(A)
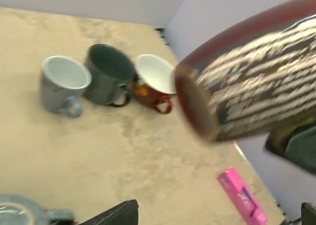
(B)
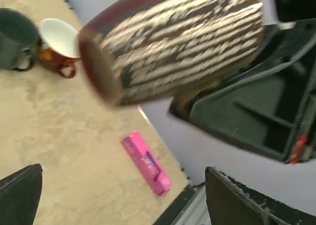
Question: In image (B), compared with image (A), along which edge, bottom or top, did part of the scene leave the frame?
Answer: top

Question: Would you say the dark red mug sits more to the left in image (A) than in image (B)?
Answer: no

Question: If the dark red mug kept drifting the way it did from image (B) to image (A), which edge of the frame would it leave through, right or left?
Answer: right

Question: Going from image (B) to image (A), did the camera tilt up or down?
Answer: up

